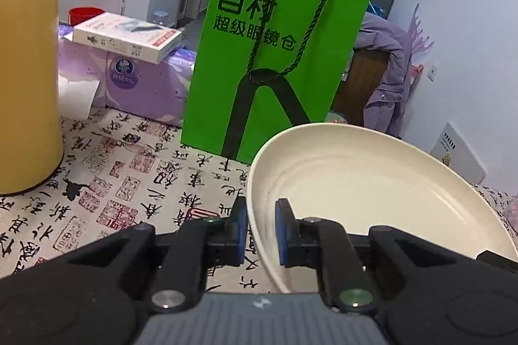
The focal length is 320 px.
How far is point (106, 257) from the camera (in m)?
0.077
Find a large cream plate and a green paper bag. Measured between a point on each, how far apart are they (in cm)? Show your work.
Large cream plate: pixel (361, 178), depth ~ 22.8 cm
Green paper bag: pixel (246, 95), depth ~ 39.4 cm
Gap across the image ~ 12.0 cm
Depth gap = 39.4 - 22.8 = 16.6 cm
Straight-line distance = sqrt(gap across the image**2 + depth gap**2) = sqrt(12.0**2 + 16.6**2) = 20.5 cm
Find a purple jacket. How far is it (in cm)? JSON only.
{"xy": [385, 109], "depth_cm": 106.4}
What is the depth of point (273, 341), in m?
0.048
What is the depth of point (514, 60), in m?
1.010
